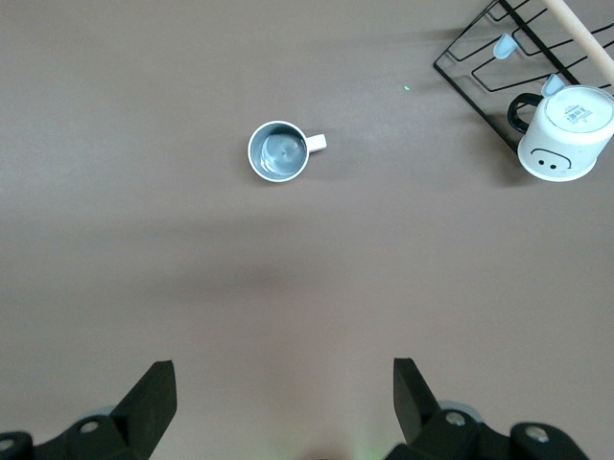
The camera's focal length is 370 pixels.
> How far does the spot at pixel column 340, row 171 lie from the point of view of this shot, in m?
Its depth is about 0.603 metres.
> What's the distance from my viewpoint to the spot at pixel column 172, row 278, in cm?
Close to 64.6 centimetres.
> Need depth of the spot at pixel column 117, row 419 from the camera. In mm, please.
Looks like 114 millimetres.
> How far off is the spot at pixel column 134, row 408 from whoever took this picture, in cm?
Somewhere near 11.5 centimetres.
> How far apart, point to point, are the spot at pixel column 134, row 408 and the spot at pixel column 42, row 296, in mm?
690 millimetres
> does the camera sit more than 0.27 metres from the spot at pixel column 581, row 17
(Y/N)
Y.
